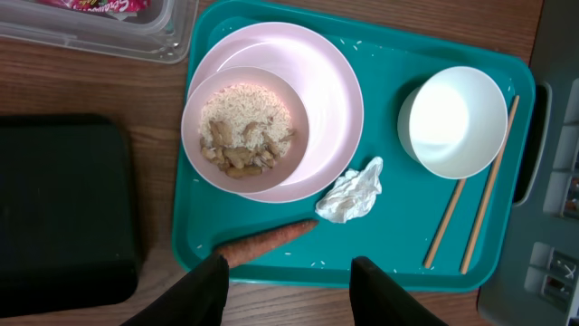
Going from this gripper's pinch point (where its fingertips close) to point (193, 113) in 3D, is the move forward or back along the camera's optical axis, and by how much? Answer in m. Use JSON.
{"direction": "forward", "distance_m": 0.191}

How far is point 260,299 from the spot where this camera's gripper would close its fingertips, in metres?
0.293

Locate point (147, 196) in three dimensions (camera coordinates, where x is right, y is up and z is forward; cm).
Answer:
(-15.6, -3.6, 31.7)

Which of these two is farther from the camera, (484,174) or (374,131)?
(484,174)

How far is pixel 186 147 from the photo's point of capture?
10.80 inches

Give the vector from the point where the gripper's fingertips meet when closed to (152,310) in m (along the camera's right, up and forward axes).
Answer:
(-0.027, 0.004, -0.036)

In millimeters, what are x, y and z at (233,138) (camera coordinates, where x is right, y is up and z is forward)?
(-56, 25, 292)

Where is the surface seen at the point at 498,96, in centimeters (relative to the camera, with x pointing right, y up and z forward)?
(22.5, 7.3, 31.6)

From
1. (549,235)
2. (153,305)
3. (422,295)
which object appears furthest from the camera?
(422,295)

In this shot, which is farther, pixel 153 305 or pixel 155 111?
pixel 155 111

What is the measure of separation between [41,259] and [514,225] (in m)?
0.557

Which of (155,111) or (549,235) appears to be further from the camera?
(549,235)

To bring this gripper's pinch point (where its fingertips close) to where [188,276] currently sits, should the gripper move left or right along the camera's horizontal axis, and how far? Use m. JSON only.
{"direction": "left", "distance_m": 0.025}

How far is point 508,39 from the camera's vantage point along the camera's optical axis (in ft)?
1.198

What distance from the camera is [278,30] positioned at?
0.981 ft

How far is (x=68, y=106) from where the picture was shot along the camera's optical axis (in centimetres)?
29.3

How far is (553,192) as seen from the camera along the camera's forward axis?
336 mm

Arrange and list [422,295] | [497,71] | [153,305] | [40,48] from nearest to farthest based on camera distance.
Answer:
[153,305] < [40,48] < [497,71] < [422,295]

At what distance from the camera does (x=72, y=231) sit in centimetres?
30.7

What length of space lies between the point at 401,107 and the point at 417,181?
0.095 m

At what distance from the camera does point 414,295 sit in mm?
392

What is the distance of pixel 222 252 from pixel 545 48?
0.456 m

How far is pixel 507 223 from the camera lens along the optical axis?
0.385m

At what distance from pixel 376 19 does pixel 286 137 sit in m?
0.174

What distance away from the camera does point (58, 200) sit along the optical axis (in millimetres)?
300

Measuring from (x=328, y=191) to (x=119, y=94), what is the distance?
24.5 cm

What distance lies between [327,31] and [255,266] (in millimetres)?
279
